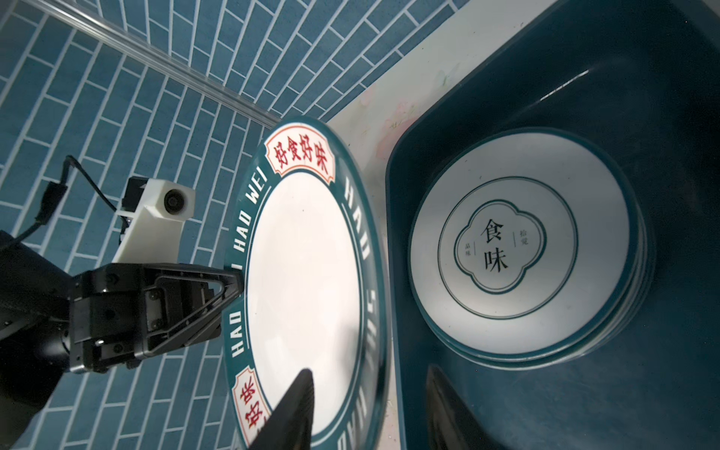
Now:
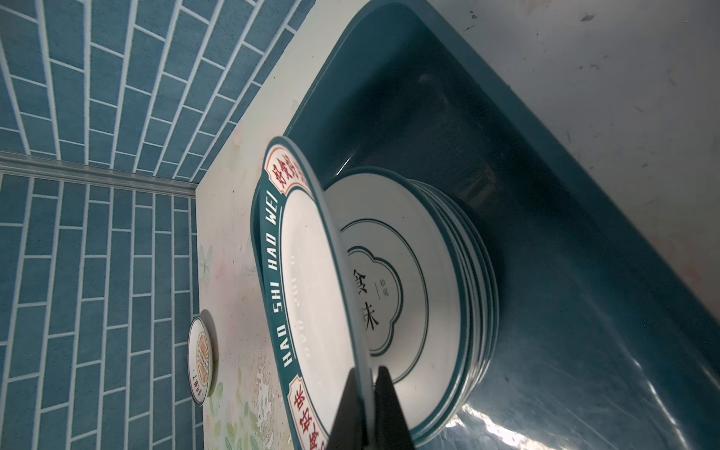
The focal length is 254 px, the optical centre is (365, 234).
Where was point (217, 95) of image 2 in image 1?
[362, 56]
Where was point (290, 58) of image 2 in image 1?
[446, 32]
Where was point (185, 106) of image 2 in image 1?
[332, 61]
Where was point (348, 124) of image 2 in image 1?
[511, 96]
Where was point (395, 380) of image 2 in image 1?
[516, 316]
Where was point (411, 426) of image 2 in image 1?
[529, 350]
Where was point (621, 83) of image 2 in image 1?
out of view
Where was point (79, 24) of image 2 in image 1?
out of view
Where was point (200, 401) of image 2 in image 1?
hidden
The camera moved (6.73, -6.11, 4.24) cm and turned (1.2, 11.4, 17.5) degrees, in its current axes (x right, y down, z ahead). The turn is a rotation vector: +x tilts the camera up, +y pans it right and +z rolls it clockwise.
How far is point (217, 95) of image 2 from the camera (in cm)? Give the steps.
Match in image 1: (362, 56)
Lens distortion: small, but non-square pixels can throw off triangulation
Depth ≈ 48.9 cm
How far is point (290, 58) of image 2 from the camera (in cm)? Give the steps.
Match in image 1: (446, 32)
Lens distortion: small, but non-square pixels can throw off triangulation
Depth ≈ 38.9 cm
